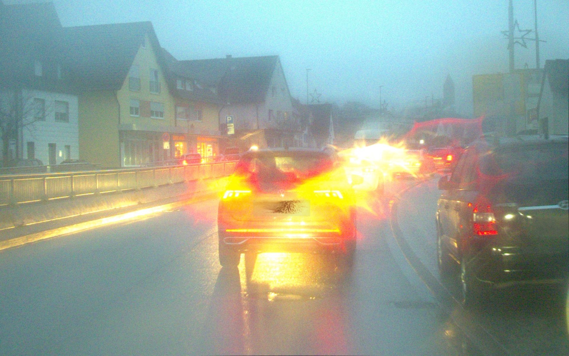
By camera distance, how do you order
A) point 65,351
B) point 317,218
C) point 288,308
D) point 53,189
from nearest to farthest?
point 65,351
point 288,308
point 317,218
point 53,189

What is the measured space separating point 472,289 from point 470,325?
1.86 feet

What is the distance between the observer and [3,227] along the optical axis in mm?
18469

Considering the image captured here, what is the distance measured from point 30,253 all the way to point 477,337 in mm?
8956

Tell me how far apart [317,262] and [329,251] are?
0.65 ft

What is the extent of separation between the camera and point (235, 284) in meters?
12.5

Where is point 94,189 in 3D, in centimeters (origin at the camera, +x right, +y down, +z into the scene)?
(-469, 38, 2539)

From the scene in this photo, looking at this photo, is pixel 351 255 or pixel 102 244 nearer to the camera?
pixel 351 255

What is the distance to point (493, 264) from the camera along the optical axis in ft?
29.8

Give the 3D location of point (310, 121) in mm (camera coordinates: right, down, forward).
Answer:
(348, -657, 12611)

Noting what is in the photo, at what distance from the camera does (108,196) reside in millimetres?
26346

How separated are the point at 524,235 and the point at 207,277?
15.8ft

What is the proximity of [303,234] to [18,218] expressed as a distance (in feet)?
28.6

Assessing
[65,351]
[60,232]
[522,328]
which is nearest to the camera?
[65,351]

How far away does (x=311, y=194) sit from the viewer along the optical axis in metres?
12.6

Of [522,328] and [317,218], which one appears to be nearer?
[522,328]

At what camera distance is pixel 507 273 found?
907cm

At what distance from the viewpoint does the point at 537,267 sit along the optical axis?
900 centimetres

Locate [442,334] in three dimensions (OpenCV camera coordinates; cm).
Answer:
(140, 139, 886)

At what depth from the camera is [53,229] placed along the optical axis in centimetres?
1950

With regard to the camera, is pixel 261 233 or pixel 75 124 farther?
pixel 75 124

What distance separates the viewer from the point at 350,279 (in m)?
12.6

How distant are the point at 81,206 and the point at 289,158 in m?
11.9
